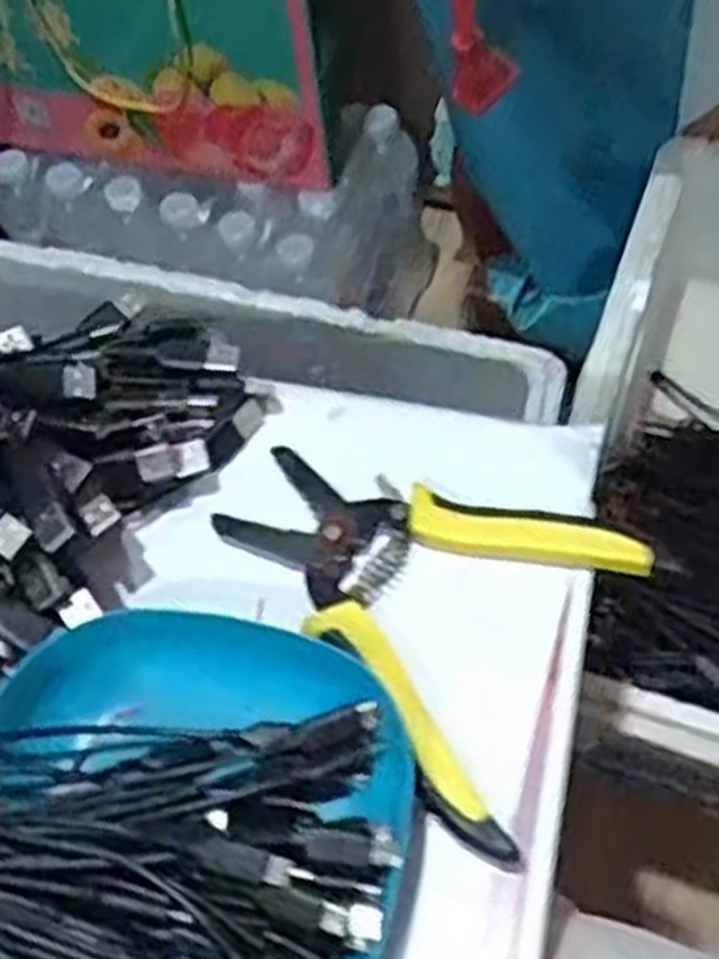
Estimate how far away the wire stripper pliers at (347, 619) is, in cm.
39.5
